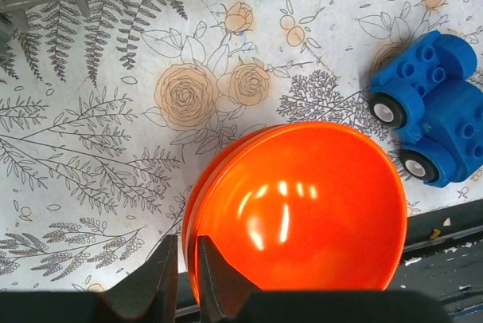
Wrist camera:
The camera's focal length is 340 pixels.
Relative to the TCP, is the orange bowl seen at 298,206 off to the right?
Yes.
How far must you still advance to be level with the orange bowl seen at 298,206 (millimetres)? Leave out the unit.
33
